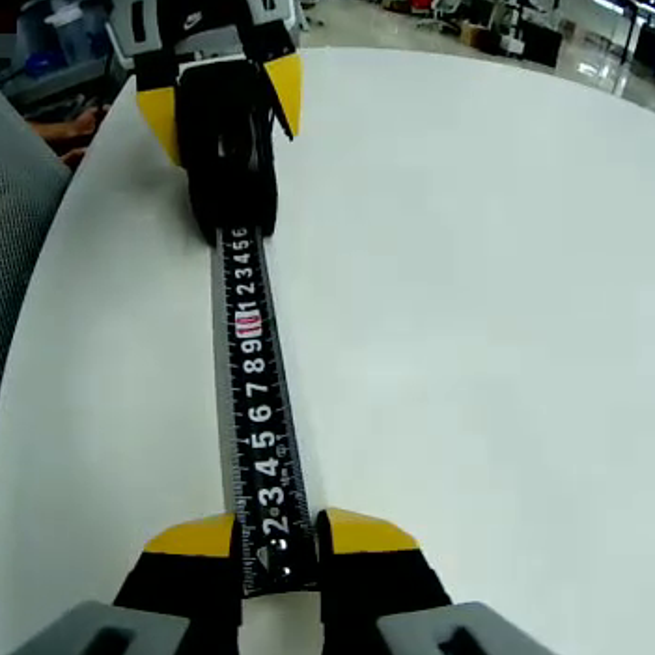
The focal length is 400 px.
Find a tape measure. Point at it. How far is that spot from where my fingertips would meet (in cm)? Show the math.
Where the fingertips would meet: pixel (294, 509), depth ≈ 12.5 cm
Tape measure: pixel (260, 441), depth ≈ 12.7 cm
Forward = object depth - fingertip depth = 12.7 - 12.5 = 0.2 cm
Right of the fingertips ≈ -1.1 cm
Down from the fingertips ≈ -2.5 cm
Straight-line distance = √(forward² + right² + down²) = √(0.2² + (-1.1)² + (-2.5)²) = 2.7 cm
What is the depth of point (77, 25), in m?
0.673
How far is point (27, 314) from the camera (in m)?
0.185
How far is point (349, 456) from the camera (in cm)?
13.7
